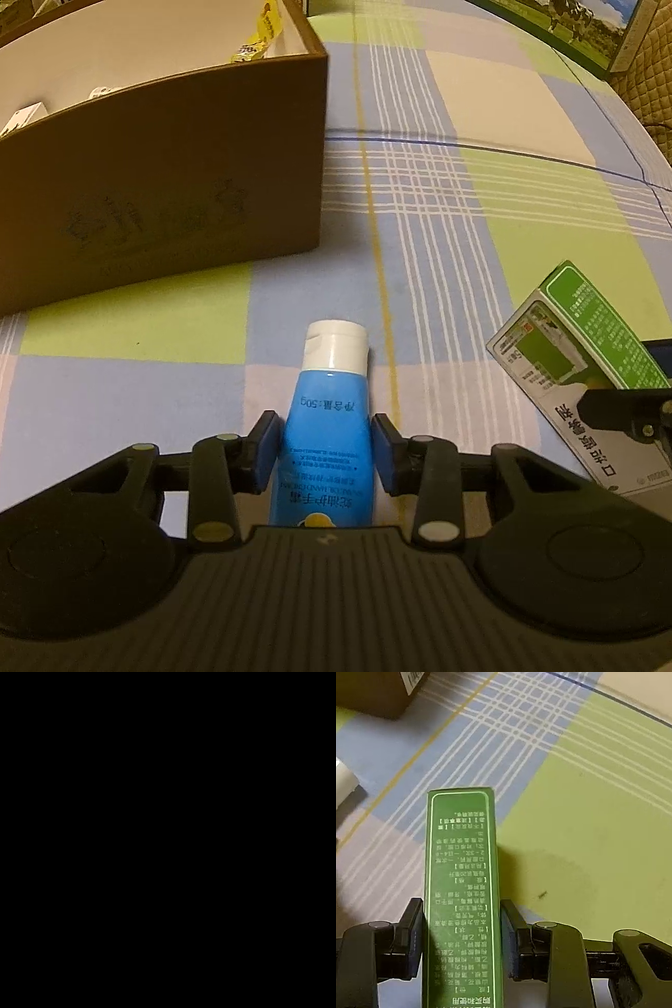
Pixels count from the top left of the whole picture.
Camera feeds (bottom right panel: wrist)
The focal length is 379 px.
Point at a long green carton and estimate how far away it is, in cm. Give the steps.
Location: (461, 863)
Edges: (423, 900), (499, 900)
Size in the image = 499 - 423 = 76 px
True size ~ 2.7 cm
Distance from the camera = focal length * true size / size in the image = 379 * 2.7 / 76 = 13.5 cm
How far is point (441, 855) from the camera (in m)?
0.140
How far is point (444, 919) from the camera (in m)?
0.128
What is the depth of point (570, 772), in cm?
23.6
